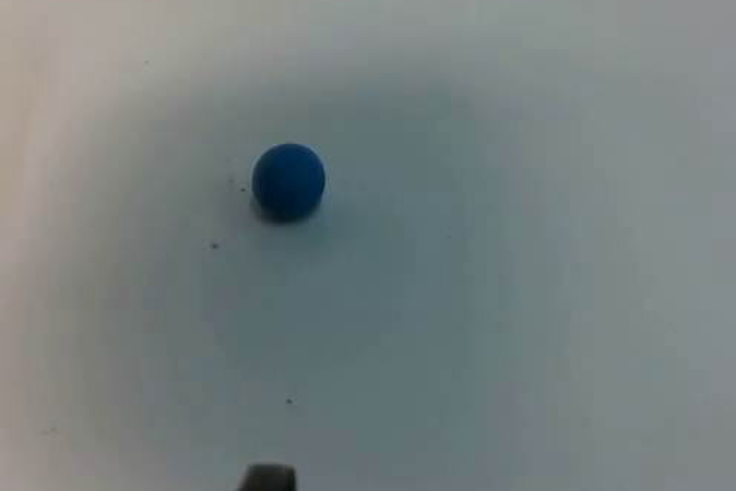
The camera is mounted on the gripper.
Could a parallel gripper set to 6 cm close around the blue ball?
yes
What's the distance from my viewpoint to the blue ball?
50.2 cm
